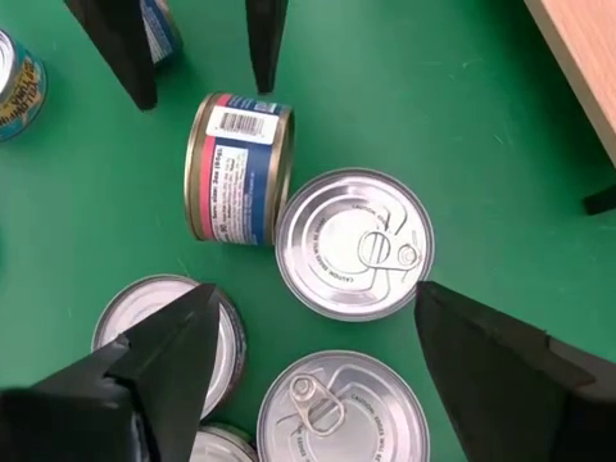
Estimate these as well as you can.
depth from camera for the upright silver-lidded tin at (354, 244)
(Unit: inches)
9.2 in
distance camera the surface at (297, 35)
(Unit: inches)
11.9 in
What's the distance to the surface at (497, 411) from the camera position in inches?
3.0 in
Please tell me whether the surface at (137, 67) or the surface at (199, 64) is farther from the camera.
the surface at (199, 64)
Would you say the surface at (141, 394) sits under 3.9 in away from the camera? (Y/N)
Y
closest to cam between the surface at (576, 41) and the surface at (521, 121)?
the surface at (576, 41)
